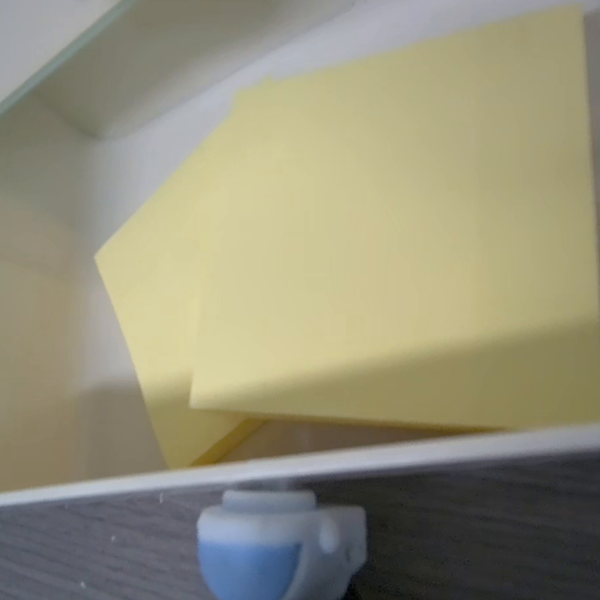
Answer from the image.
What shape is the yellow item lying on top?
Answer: It looks roughly square, with straight edges.
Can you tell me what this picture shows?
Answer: Two yellow pads that look like sticky notes lie overlapping in a pale open drawer or tray, with a white and blue knob-like object in front of it.
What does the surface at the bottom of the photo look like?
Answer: It is a dark grey surface with a wood-grain look.
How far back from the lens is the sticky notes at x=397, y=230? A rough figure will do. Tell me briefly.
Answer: The depth is 82 millimeters.
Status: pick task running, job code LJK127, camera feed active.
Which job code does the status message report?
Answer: LJK127
